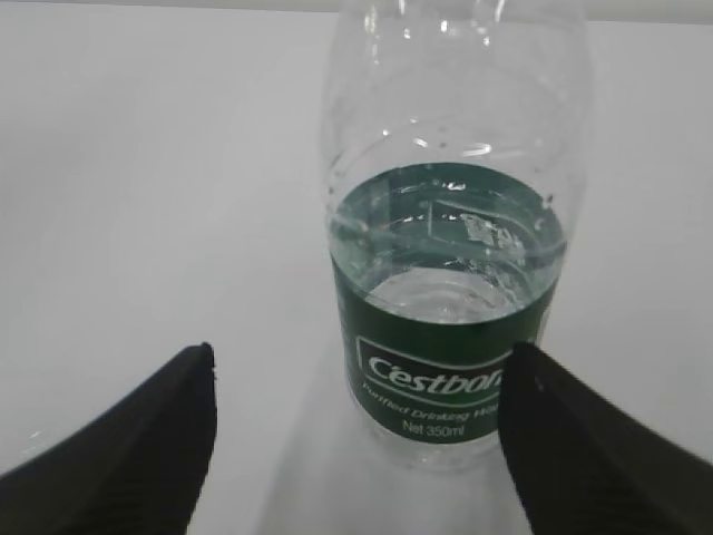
Question: The spot at pixel (22, 394) or the spot at pixel (499, 346): which one is nearer the camera?
(a) the spot at pixel (22, 394) (b) the spot at pixel (499, 346)
Answer: (b) the spot at pixel (499, 346)

Question: The spot at pixel (507, 45) or the spot at pixel (625, 120): which one is nearer the camera?
(a) the spot at pixel (625, 120) (b) the spot at pixel (507, 45)
Answer: (a) the spot at pixel (625, 120)

Question: The spot at pixel (537, 65) or the spot at pixel (386, 142): which one is nearer the camera?
(a) the spot at pixel (537, 65) (b) the spot at pixel (386, 142)
Answer: (b) the spot at pixel (386, 142)

Question: How much distance lies between the spot at pixel (386, 142) and the spot at pixel (41, 268), point to point?
(a) 0.180 m (b) 0.101 m
Answer: (a) 0.180 m

